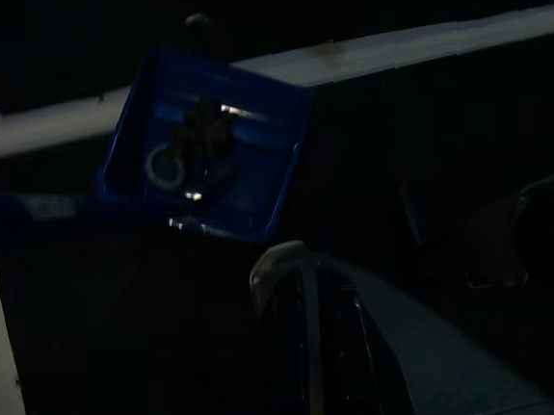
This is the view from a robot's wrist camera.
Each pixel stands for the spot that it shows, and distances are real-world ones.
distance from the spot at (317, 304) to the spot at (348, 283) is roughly 0.9 centimetres
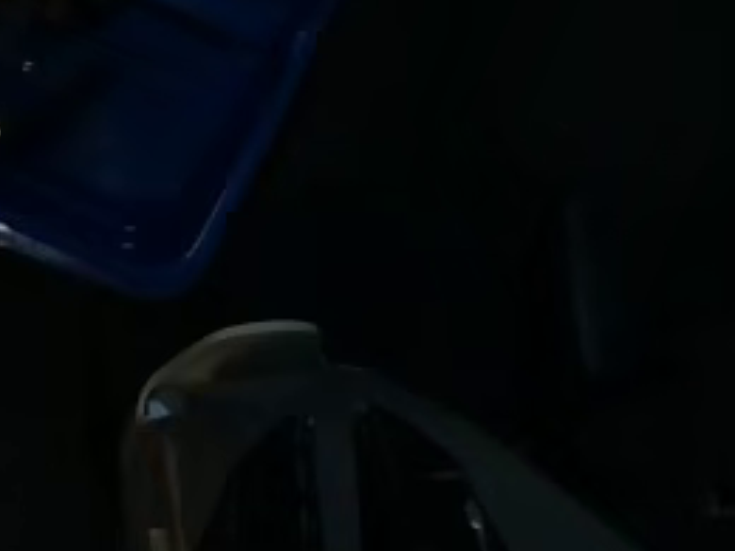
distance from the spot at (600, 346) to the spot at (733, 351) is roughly 6.8 centimetres
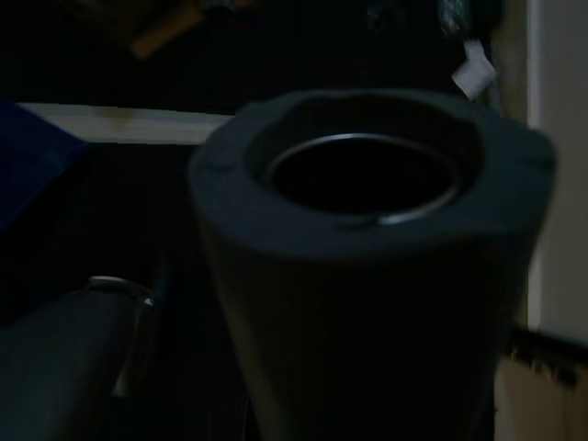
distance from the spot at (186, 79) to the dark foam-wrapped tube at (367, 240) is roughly 52.4 centimetres
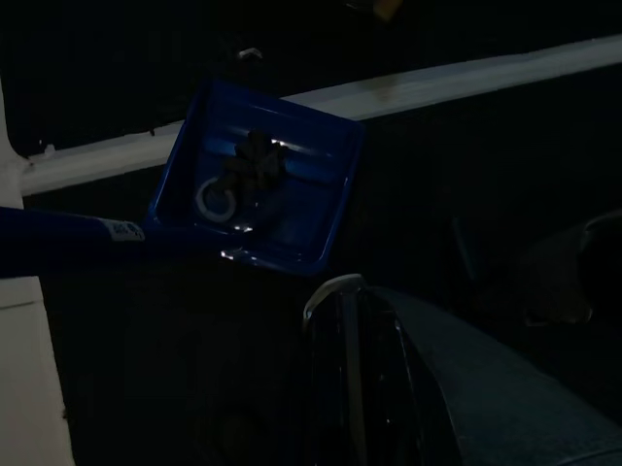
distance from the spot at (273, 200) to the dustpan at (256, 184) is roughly 4.7 centimetres
